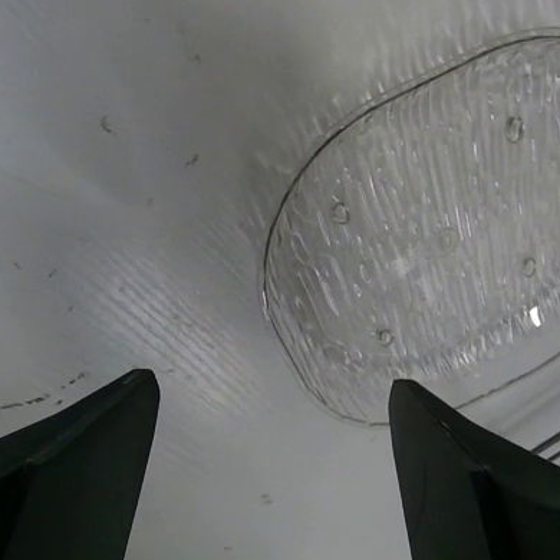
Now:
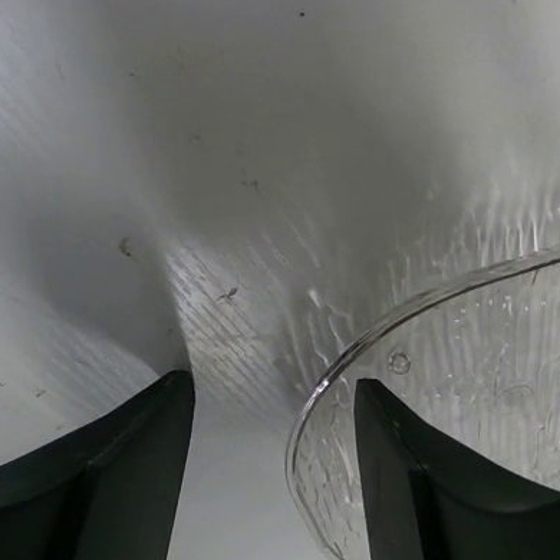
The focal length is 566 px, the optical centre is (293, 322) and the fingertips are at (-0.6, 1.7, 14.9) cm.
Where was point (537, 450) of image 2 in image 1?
[479, 299]
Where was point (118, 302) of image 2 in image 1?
[106, 177]
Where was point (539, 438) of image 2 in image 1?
[477, 286]
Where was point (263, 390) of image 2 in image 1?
[234, 253]
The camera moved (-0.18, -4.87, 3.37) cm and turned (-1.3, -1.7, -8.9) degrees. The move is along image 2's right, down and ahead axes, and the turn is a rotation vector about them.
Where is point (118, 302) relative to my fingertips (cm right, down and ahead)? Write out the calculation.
In image 1: (106, 177)
Lens distortion: small
Corrected for the turn = (106, 177) rotated by (1.3, 1.7, 8.9) degrees = (149, 139)
Shift in y = 139 - 302 = -163 px
Pixels from centre = 139 - 322 = -183 px
Depth = (focal length * move down - pixels from centre * move ahead) / shift = (566 * (-4.87) - (-183) * 3.37) / (-163) = (-2756.42 - (-616.71)) / (-163) = -2139.71 / (-163) = 13.1 cm
Right of the camera = (x - centre x) * depth / focal length = (118 - 293) * 13.1 / 566 = -4.1 cm
Down from the camera = (y - centre y) * depth / focal length = (302 - 322) * 13.1 / 566 = -0.5 cm
From the fingertips = (right, down, depth) - fingertips = (-4.1, -0.5, 13.1) - (-0.6, 1.7, 14.9) = (-3.5, -2.2, -1.8) cm
Would the fingertips close on that exact spot? no
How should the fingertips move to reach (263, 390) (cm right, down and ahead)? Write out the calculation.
In image 1: (234, 253)
Lens distortion: small
Corrected for the turn = (234, 253) rotated by (1.3, 1.7, 8.9) degrees = (263, 233)
Shift in y = 233 - 390 = -157 px
Pixels from centre = 233 - 322 = -89 px
Depth = (focal length * move down - pixels from centre * move ahead) / shift = (566 * (-4.87) - (-89) * 3.37) / (-157) = (-2756.42 - (-299.93)) / (-157) = -2456.49 / (-157) = 15.6 cm
Right of the camera = (x - centre x) * depth / focal length = (263 - 293) * 15.6 / 566 = -0.8 cm
Down from the camera = (y - centre y) * depth / focal length = (390 - 322) * 15.6 / 566 = 1.9 cm
From the fingertips = (right, down, depth) - fingertips = (-0.8, 1.9, 15.6) - (-0.6, 1.7, 14.9) = (-0.2, 0.2, 0.7) cm
Would the fingertips close on that exact spot? yes
